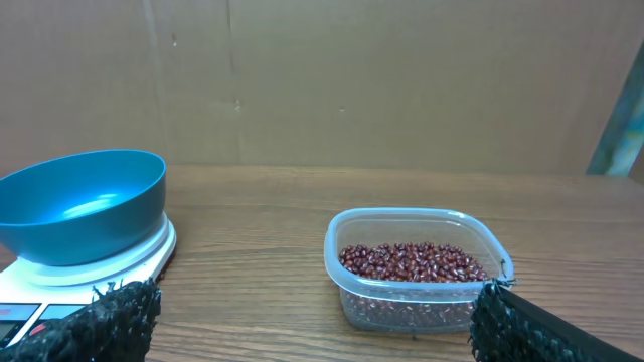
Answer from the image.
Input: Operator question: is the blue bowl near [84, 201] on the right of the gripper? (Y/N)
Output: N
Input: would 0.3 m of forward travel leave the gripper short of the white scale near [45, 292]
(Y/N)
Output: N
Input: In the left-right direction, how far is the white scale near [45, 292] from the fingers?
Output: Compared with the fingertips, the white scale near [45, 292] sits off to the side by 0.260 m to the left.
Input: How much approach distance remains between the fingertips and the blue bowl near [84, 201]?
Output: Only counting the approach direction, the blue bowl near [84, 201] is forward of the fingertip plane by 0.282 m.
